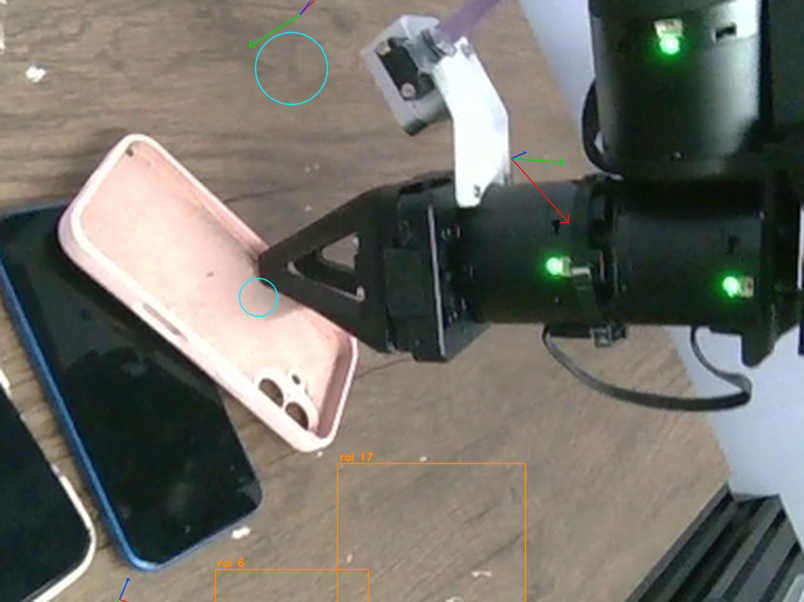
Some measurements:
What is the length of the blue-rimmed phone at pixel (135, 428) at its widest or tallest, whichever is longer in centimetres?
Approx. 14.7 cm.

